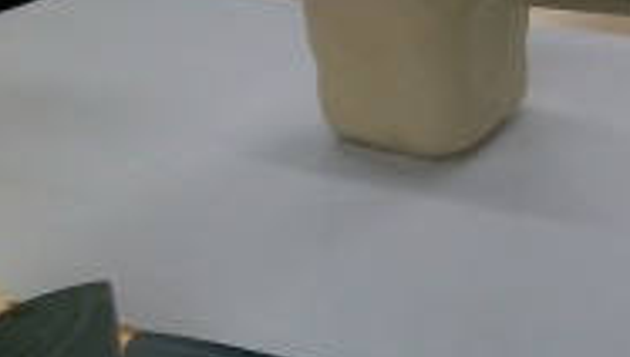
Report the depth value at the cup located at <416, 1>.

The range from the camera to the cup located at <416, 1> is 28.6 cm.

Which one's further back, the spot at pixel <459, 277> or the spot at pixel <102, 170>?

When the spot at pixel <459, 277> and the spot at pixel <102, 170> are compared by camera distance, the farther is the spot at pixel <102, 170>.

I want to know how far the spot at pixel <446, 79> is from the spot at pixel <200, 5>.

The actual distance between the spot at pixel <446, 79> and the spot at pixel <200, 5> is close to 34.4 cm.

